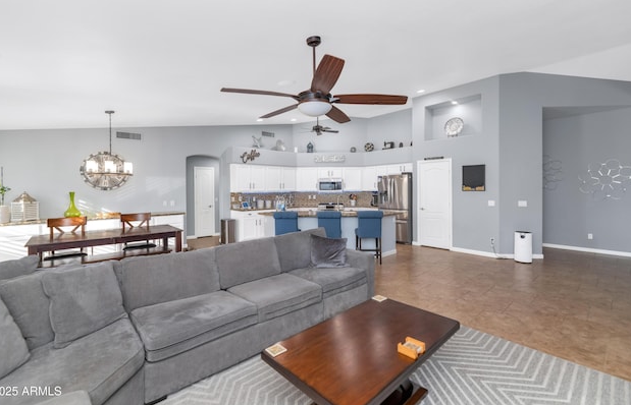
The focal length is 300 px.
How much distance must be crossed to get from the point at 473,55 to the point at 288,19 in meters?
3.18

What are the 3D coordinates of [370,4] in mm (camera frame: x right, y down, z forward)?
(569, -2052, 3102)

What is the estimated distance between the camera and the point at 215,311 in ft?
7.70

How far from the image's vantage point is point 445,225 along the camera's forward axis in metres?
6.75

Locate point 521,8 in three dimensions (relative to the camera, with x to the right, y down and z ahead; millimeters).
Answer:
(2367, -2232, 3438)

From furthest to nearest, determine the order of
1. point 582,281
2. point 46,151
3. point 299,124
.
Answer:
1. point 299,124
2. point 46,151
3. point 582,281

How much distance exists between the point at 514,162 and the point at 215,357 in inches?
241

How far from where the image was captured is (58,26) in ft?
9.63

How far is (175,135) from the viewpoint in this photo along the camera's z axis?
8.01 metres

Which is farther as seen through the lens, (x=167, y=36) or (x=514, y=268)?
(x=514, y=268)

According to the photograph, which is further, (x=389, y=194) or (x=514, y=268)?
(x=389, y=194)

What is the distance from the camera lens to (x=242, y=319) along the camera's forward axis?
241cm

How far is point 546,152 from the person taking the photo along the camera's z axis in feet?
22.2

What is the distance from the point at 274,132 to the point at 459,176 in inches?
211

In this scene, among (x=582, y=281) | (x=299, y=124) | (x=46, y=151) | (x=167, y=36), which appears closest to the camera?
(x=167, y=36)

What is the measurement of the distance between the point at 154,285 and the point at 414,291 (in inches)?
124

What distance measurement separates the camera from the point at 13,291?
188 cm

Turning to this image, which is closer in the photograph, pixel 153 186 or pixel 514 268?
pixel 514 268

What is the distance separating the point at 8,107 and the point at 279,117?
5.18 m

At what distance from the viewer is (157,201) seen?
7.83 metres

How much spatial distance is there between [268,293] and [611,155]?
7.32m

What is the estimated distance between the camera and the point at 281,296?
8.90 ft

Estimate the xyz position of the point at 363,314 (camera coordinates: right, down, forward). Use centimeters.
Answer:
(38, 90, 241)
